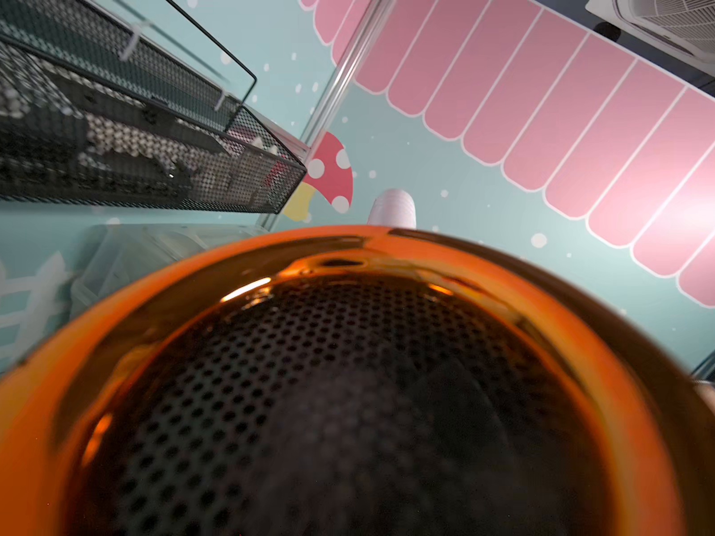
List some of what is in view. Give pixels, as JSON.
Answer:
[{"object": "black perforated grille", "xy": [330, 395]}]

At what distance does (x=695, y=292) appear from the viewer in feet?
2.124

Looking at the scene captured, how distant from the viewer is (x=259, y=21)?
0.451 m

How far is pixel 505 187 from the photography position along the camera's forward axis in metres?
0.687

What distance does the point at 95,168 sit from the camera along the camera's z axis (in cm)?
18.6

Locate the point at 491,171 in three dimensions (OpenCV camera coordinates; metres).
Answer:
(0.302, -0.207, 0.689)

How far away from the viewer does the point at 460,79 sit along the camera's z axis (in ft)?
2.226

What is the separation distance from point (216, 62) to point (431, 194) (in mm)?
499

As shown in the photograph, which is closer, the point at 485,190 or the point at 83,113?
the point at 83,113

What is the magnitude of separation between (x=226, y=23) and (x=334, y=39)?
0.305 metres

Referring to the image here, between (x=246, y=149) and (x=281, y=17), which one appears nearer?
(x=246, y=149)

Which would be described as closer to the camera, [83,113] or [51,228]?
[83,113]

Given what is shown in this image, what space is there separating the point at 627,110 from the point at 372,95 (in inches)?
20.91

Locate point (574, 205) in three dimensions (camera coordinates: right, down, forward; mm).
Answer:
(467, -127, 666)

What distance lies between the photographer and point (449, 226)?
0.723 metres

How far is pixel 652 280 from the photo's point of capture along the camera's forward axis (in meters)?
0.659

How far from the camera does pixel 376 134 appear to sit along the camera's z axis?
73.0cm

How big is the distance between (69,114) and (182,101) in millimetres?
222
